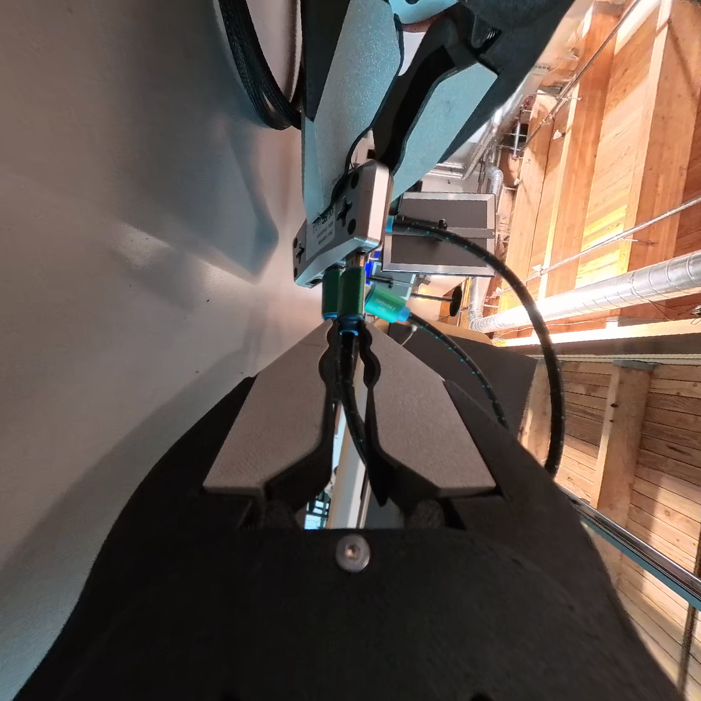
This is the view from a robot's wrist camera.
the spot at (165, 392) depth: 4.4 in.
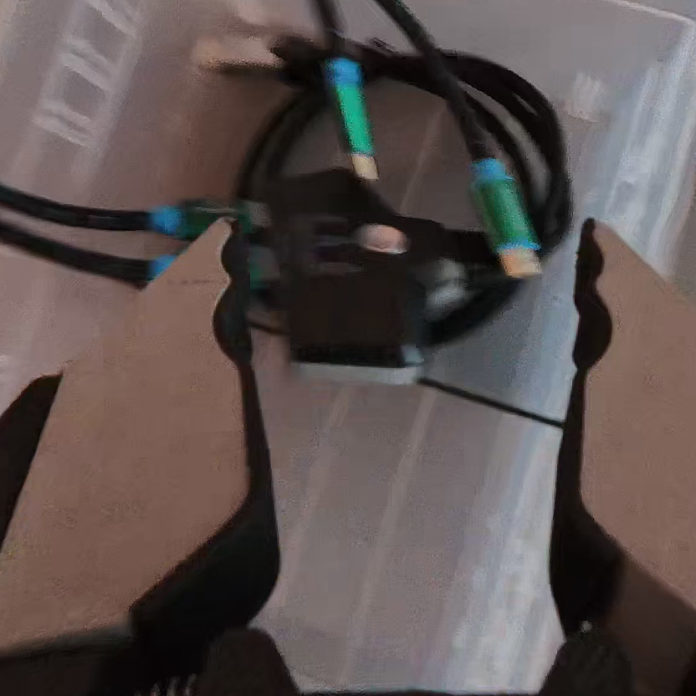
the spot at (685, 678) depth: 2.5 in.
